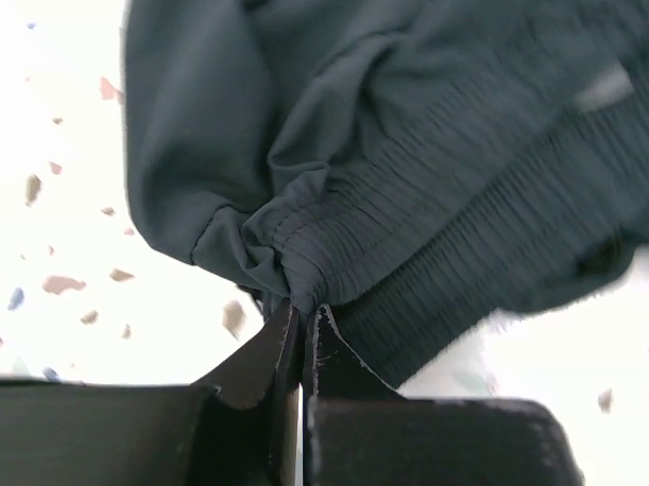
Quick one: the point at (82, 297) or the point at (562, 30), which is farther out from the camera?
point at (82, 297)
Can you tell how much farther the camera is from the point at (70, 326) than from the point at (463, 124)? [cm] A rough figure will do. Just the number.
7
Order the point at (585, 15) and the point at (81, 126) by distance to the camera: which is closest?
point at (585, 15)
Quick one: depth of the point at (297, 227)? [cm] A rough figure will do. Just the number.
15
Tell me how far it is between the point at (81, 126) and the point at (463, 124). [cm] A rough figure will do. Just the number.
21
